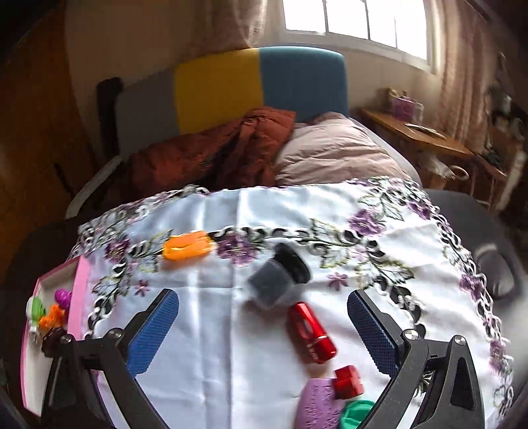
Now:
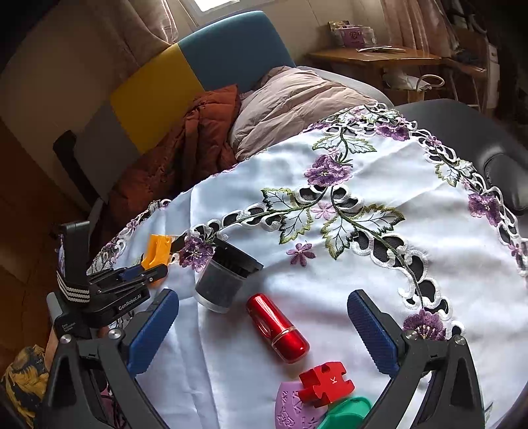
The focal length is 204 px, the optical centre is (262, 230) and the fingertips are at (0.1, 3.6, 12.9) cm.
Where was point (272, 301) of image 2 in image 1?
[312, 311]
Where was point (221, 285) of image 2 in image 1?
[276, 284]
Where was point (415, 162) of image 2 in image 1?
[430, 239]
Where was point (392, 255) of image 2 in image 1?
[401, 300]
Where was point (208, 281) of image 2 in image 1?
[267, 277]
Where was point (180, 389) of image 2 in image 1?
[189, 374]
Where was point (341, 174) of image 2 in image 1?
[376, 230]
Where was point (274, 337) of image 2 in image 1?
[314, 339]
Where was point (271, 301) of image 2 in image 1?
[311, 310]
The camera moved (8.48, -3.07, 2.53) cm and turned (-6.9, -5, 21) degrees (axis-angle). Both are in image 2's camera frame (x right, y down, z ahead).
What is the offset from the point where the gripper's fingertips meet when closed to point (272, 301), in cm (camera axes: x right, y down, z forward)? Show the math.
Same point in image 1: (312, 311)
Lens distortion: too large to triangulate
Depth by eye ≈ 17.9 cm
Right of the camera ≈ 0.9 cm
Down from the camera ≈ 6.5 cm
From the fingertips = (right, down, depth) - fingertips = (0.9, 6.5, 17.9) - (0.1, 3.6, 12.9) = (0.8, 2.9, 5.0) cm
Would closing now pinch that exact spot? no
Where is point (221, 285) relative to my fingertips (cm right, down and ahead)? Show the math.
Same point in image 1: (276, 284)
Lens distortion: small
Without the rotation = (276, 284) rotated by (6.9, 5, -21) degrees = (307, 248)
Disparity in x = 307 - 221 = 86 px
Pixels from centre = 307 - 262 = 45 px
Depth = (focal length × move right - pixels from centre × move ahead) / disparity = (204 × 8.48 - 45 × 2.53) / 86 = (1729.92 - 113.85) / 86 = 1616.07 / 86 = 18.8 cm
Right of the camera ≈ -3.9 cm
Down from the camera ≈ 5.2 cm
From the fingertips = (right, down, depth) - fingertips = (-3.9, 5.2, 18.8) - (0.1, 3.6, 12.9) = (-4.0, 1.6, 5.9) cm
Would closing now pinch that exact spot? no
